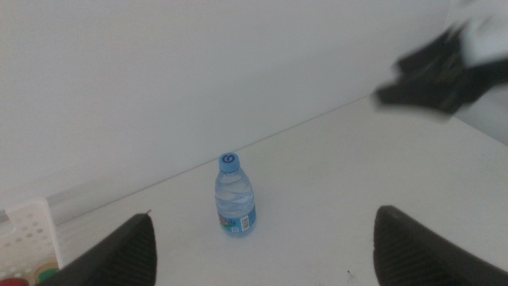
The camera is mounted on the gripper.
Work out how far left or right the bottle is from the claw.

For the bottle: 3.2 cm left.

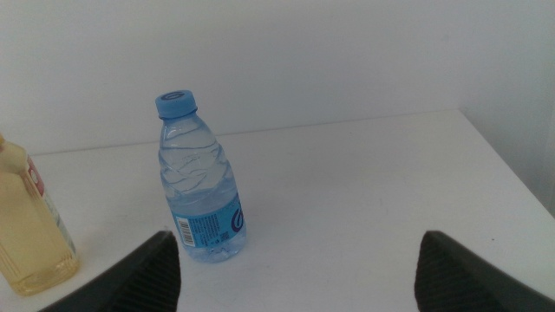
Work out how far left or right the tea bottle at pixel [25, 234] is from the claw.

For the tea bottle at pixel [25, 234]: 23.7 cm left.

